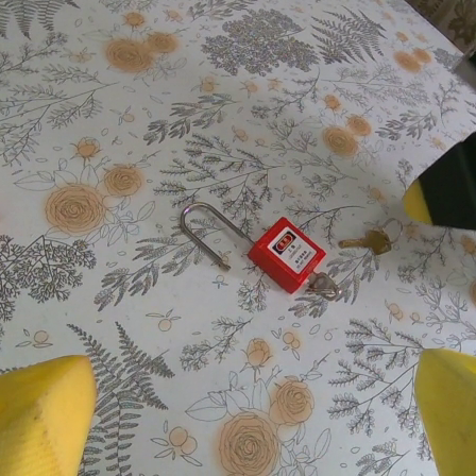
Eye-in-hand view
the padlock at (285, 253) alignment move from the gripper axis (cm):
2.5 right; 8.2 down
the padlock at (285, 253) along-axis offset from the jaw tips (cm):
19.4
